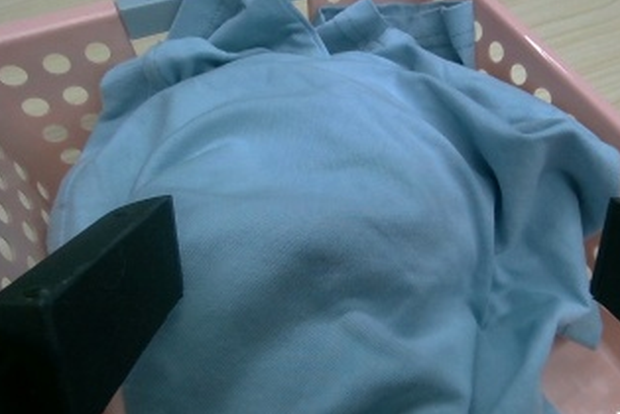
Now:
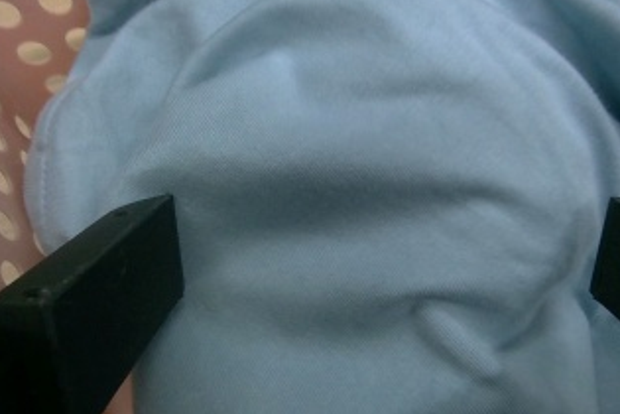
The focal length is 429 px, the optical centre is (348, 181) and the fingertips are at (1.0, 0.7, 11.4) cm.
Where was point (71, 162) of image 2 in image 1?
[83, 215]
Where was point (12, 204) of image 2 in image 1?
[37, 249]
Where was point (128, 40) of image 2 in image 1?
[131, 124]
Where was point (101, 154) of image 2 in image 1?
[103, 209]
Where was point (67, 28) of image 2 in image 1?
[83, 114]
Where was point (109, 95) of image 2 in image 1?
[113, 166]
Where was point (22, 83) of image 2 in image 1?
[44, 157]
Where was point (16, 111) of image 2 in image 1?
[38, 179]
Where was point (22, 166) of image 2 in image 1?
[43, 221]
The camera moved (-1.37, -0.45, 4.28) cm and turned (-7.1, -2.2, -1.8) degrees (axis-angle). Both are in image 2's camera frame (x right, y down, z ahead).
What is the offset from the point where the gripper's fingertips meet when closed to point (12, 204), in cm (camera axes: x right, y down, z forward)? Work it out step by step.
Match in image 1: (37, 249)
Lens distortion: small
Corrected for the turn = (37, 249) rotated by (7.1, 2.2, 1.8) degrees = (63, 185)
Parallax in x = 63 - 12 = 51 px
Pixels from centre = 63 - 348 = -285 px
Depth = (focal length * move right - pixels from centre * move ahead) / parallax = (429 * (-1.37) - (-285) * 4.28) / 51 = (-587.73 - (-1219.8)) / 51 = 632.07 / 51 = 12.4 cm
Right of the camera = (x - centre x) * depth / focal length = (12 - 348) * 12.4 / 429 = -9.7 cm
Down from the camera = (y - centre y) * depth / focal length = (204 - 181) * 12.4 / 429 = 0.7 cm
From the fingertips = (right, down, depth) - fingertips = (-9.7, 0.7, 12.4) - (1.0, 0.7, 11.4) = (-10.7, 0.0, 1.0) cm
Between the fingers? no
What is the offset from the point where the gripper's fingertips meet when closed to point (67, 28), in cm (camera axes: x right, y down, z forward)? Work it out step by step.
Match in image 1: (83, 114)
Lens distortion: small
Corrected for the turn = (83, 114) rotated by (7.1, 2.2, 1.8) degrees = (101, 52)
Parallax in x = 101 - 67 = 34 px
Pixels from centre = 101 - 348 = -247 px
Depth = (focal length * move right - pixels from centre * move ahead) / parallax = (429 * (-1.37) - (-247) * 4.28) / 34 = (-587.73 - (-1057.16)) / 34 = 469.43 / 34 = 13.8 cm
Right of the camera = (x - centre x) * depth / focal length = (67 - 348) * 13.8 / 429 = -9.0 cm
Down from the camera = (y - centre y) * depth / focal length = (28 - 181) * 13.8 / 429 = -4.9 cm
From the fingertips = (right, down, depth) - fingertips = (-9.0, -4.9, 13.8) - (1.0, 0.7, 11.4) = (-10.0, -5.6, 2.4) cm
Between the fingers? no
